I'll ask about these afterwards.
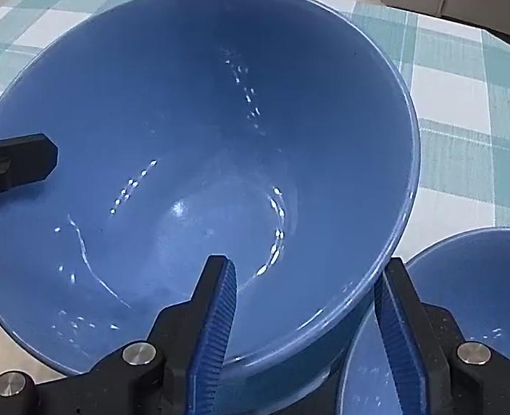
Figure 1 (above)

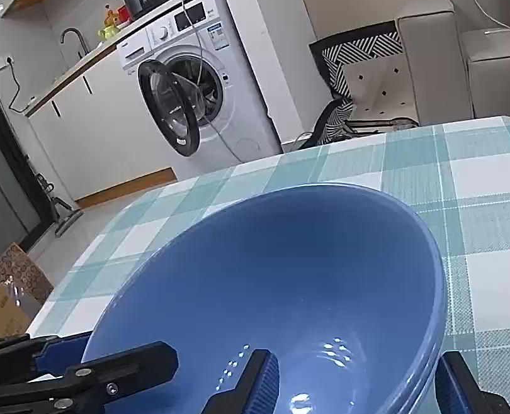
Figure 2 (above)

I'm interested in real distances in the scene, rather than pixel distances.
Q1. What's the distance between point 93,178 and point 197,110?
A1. 51.3 in.

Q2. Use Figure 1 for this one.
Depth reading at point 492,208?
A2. 11.8 in.

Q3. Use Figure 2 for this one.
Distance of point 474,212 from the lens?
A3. 11.1 in.

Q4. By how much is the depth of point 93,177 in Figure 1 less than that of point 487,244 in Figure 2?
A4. 1.8 in.

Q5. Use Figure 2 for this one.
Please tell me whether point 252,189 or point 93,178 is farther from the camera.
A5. Point 93,178.

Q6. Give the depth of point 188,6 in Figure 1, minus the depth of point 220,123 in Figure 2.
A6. -61.4 in.

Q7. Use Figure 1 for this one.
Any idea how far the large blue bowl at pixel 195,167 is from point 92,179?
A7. 2.0 in.

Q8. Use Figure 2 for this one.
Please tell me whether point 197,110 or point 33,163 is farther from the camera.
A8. Point 33,163.

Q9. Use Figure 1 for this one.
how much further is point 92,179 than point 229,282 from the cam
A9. 3.2 in.

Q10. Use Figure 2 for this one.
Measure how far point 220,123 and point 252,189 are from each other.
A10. 51.8 in.

